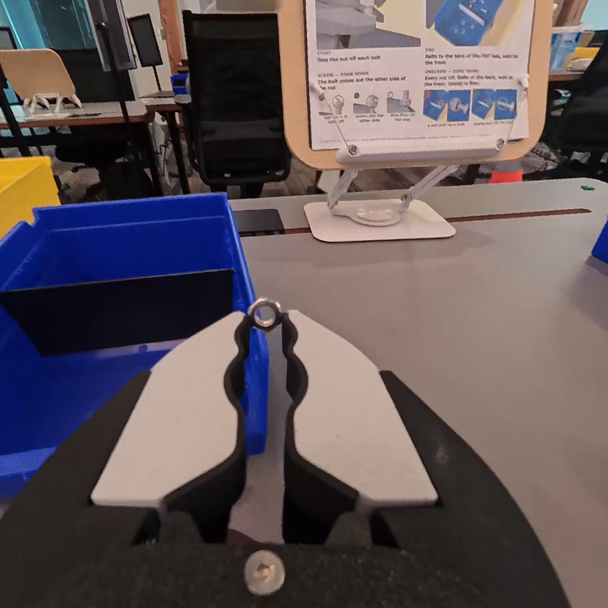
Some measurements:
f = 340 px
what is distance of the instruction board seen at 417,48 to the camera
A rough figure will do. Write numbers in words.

four hundred fifty-five millimetres

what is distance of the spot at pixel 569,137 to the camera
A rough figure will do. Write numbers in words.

two thousand five hundred twenty-seven millimetres

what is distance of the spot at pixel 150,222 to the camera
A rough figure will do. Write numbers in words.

three hundred eighty-four millimetres

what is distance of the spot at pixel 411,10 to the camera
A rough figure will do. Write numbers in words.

four hundred fifty millimetres

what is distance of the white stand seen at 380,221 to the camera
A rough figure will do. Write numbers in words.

five hundred seventy-nine millimetres

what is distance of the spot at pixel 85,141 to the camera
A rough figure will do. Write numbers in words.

two thousand one hundred forty-six millimetres

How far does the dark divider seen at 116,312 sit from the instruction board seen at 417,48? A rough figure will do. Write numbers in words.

four hundred sixty-two millimetres

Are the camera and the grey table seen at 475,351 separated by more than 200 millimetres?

yes

